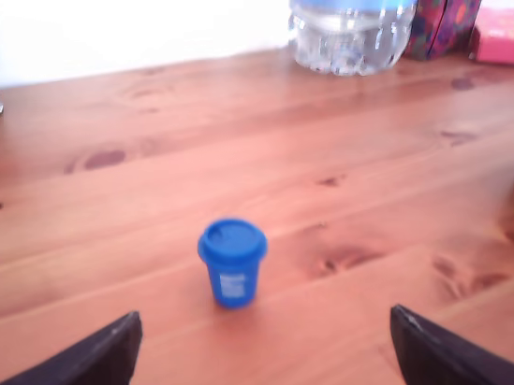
How long is the blue capsule physically, in inches? Return JSON.
Answer: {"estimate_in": 1.9}
